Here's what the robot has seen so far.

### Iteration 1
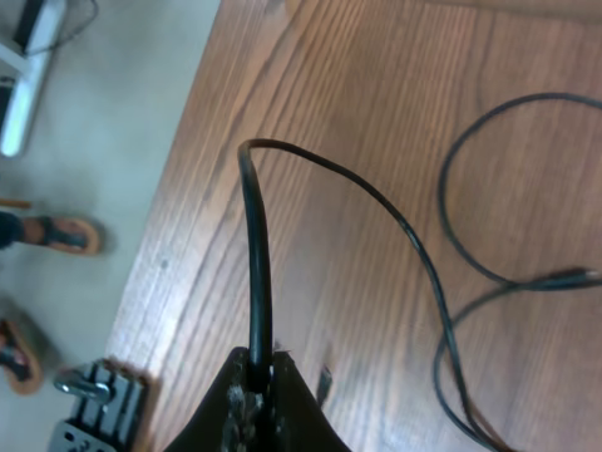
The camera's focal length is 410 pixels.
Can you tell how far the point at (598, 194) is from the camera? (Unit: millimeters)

327 millimeters

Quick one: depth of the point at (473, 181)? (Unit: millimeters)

344 millimeters

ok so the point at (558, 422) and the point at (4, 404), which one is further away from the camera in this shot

the point at (4, 404)

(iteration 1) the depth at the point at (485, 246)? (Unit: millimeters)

335 millimeters

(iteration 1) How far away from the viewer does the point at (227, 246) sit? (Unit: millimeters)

372 millimeters


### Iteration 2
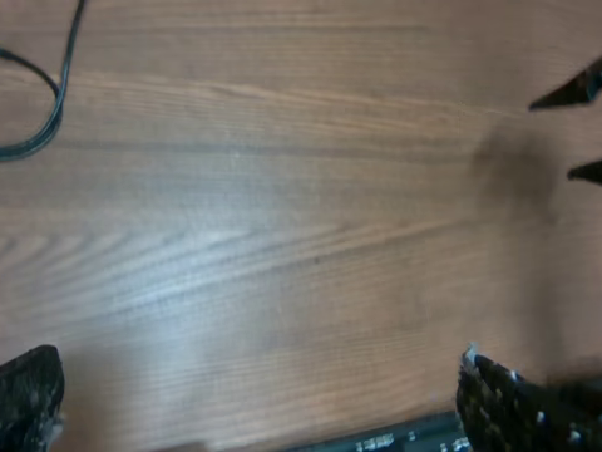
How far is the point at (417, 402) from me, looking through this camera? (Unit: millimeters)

431 millimeters

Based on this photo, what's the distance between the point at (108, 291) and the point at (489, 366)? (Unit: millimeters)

325 millimeters

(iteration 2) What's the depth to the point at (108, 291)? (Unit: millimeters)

338 millimeters

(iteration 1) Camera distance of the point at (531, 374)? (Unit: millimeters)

317 millimeters


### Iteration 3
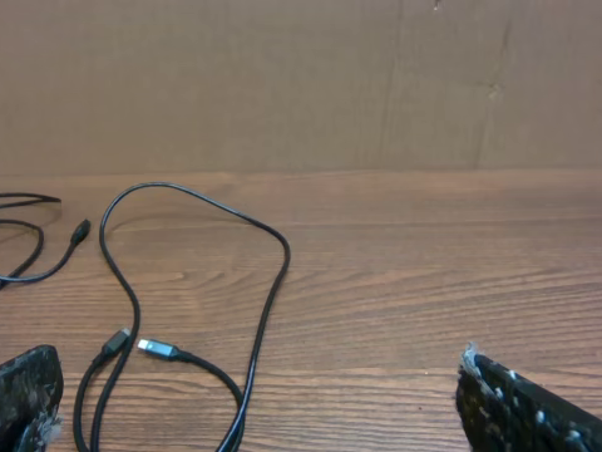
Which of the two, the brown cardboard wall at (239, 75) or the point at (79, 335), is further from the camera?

the brown cardboard wall at (239, 75)

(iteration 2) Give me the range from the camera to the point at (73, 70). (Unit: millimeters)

372 millimeters


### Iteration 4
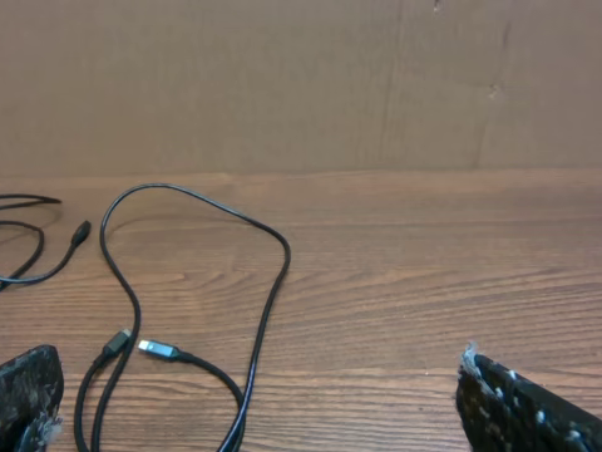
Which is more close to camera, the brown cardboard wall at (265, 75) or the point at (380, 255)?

the point at (380, 255)

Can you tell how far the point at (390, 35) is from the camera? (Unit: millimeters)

542 millimeters

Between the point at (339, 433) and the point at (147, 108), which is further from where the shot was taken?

the point at (147, 108)

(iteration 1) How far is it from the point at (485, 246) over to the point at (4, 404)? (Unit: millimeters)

1565 millimeters

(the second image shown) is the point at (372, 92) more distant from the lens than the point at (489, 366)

yes

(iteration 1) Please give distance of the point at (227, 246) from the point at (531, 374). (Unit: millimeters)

262 millimeters

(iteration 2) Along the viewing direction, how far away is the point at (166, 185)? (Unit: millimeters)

382 millimeters

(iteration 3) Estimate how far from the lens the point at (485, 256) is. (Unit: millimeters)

434 millimeters

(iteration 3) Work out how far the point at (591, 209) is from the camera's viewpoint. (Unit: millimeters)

530 millimeters

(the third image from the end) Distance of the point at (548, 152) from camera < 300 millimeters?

no

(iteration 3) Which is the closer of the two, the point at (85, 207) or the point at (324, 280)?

the point at (324, 280)

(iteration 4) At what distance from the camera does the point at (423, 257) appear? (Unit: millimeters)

429 millimeters

